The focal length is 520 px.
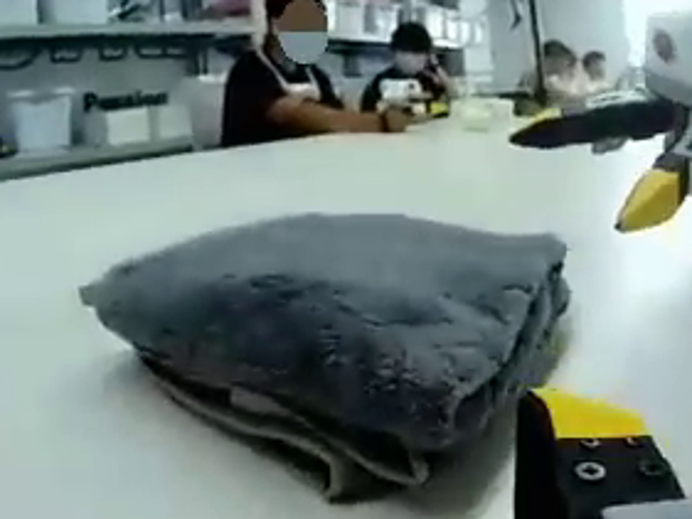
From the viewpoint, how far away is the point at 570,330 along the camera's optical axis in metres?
0.269

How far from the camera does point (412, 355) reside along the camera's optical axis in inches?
5.81

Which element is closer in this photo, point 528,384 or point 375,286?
point 375,286

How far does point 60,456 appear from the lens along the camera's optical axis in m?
0.168

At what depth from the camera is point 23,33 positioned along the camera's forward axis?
164.4 cm

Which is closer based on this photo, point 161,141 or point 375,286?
point 375,286

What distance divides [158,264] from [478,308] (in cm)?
13.7

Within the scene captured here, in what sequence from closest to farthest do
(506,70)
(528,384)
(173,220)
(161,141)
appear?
(528,384)
(173,220)
(161,141)
(506,70)

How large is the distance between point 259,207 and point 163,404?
1.282ft

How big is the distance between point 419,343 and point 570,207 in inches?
16.92

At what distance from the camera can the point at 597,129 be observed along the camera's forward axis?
36.9cm

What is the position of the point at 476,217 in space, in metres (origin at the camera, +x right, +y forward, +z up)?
(0.130, 0.505, 0.037)

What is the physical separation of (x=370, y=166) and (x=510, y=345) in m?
0.706

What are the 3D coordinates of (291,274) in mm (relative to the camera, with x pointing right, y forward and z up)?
(-20, 195, -6)

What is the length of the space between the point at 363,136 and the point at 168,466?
1311 mm

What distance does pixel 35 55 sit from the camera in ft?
7.275

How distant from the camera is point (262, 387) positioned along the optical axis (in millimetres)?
177

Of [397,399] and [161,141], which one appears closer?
[397,399]

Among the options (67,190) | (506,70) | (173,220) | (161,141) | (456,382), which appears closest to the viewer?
(456,382)

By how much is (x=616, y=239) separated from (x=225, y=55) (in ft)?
10.469

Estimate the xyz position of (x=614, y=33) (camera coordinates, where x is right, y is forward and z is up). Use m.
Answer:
(3.081, 4.791, 2.231)

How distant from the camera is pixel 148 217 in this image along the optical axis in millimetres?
557

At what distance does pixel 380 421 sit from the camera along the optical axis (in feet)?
0.484
